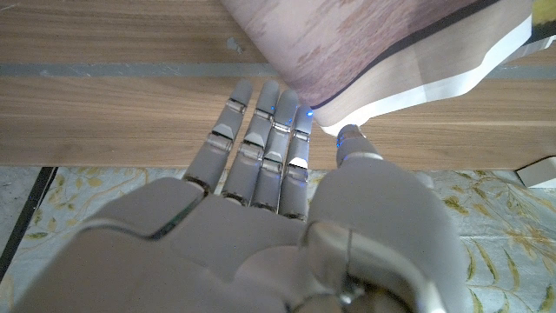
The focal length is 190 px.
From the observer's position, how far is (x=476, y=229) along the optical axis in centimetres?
38.9

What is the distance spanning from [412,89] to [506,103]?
0.832 ft

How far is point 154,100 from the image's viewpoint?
301 millimetres

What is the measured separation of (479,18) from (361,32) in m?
0.085

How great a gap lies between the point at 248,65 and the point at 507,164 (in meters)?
0.643

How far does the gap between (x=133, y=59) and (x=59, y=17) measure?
6.5 centimetres

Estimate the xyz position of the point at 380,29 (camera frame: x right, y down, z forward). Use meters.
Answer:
(0.091, -0.115, 0.179)

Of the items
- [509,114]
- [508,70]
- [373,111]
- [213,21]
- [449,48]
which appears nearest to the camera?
[449,48]

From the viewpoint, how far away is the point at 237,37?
0.224 metres

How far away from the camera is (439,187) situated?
45.7cm

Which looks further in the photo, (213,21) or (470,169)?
(470,169)

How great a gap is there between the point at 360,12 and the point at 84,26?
29.1 cm

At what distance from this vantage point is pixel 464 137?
383 mm

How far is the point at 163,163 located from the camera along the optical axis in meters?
0.460

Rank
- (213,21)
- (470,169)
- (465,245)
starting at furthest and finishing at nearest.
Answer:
(470,169), (465,245), (213,21)

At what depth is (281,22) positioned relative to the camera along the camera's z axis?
166 millimetres

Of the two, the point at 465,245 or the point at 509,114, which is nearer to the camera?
the point at 509,114

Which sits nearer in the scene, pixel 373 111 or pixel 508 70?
pixel 373 111

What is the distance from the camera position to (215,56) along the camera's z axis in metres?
0.243

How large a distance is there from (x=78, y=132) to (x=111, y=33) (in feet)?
0.836

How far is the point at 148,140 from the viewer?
0.387 metres

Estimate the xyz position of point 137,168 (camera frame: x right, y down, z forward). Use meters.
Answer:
(-0.364, 0.011, 0.488)

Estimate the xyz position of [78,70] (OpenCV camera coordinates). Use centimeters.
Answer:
(-27.2, -11.5, 25.9)
